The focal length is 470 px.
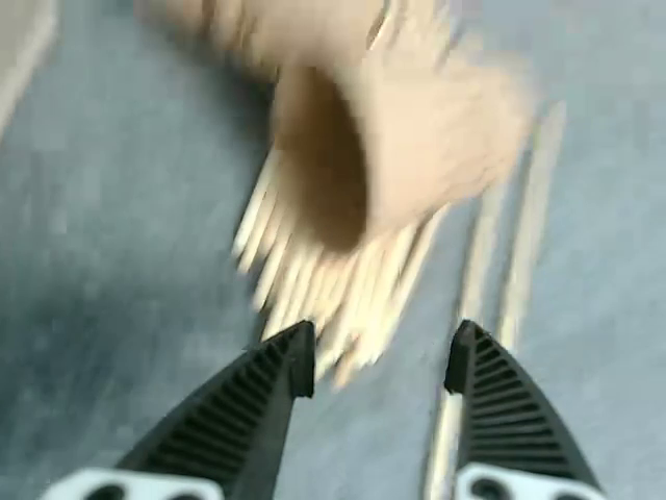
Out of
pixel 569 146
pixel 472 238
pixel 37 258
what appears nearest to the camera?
pixel 37 258

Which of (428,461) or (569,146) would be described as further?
(569,146)

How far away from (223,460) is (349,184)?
0.17 meters

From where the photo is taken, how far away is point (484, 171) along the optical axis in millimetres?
203

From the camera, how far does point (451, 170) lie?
186 mm

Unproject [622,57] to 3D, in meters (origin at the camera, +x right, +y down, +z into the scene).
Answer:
(0.234, -0.161, 0.393)

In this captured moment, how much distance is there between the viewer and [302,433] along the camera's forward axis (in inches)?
7.80

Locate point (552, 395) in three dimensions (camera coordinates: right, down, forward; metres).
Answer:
(0.109, 0.075, 0.246)

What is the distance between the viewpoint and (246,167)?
23.4 cm

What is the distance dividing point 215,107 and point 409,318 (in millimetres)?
145

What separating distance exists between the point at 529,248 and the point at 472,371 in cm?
19.0

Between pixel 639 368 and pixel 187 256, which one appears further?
pixel 639 368

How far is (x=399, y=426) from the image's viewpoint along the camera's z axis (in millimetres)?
213

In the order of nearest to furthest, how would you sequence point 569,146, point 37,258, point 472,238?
point 37,258 → point 472,238 → point 569,146

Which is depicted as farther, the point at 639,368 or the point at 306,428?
the point at 639,368

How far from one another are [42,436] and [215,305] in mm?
77

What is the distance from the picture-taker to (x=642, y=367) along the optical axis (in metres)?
0.27

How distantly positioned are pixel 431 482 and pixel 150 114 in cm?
21.3

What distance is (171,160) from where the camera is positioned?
0.22m

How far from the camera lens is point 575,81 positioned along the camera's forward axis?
35.5 cm

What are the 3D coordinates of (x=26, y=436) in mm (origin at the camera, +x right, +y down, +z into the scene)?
(-113, 66, 166)

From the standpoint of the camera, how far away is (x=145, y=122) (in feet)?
0.74

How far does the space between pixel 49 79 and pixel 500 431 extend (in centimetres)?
23.8
